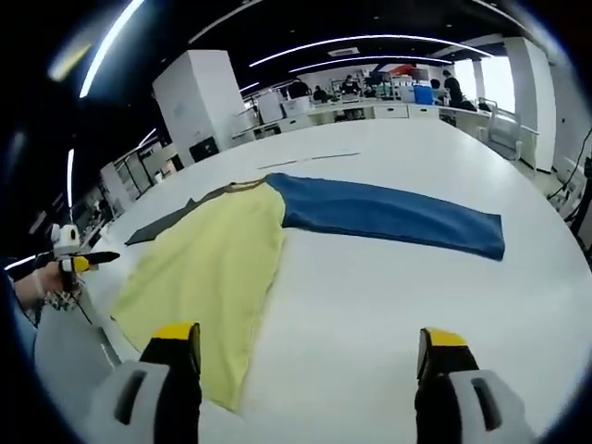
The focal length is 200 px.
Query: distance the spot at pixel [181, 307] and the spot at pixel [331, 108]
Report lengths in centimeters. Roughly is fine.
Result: approx. 262 centimeters
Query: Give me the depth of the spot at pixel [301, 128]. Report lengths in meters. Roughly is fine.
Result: approx. 2.08 meters
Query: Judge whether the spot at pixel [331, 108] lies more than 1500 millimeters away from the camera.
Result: yes
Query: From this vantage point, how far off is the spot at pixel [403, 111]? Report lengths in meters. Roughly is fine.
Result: approx. 1.66 meters
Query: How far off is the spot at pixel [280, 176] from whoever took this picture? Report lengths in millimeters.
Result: approx. 385 millimeters
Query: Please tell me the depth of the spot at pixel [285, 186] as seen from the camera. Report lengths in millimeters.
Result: approx. 341 millimeters
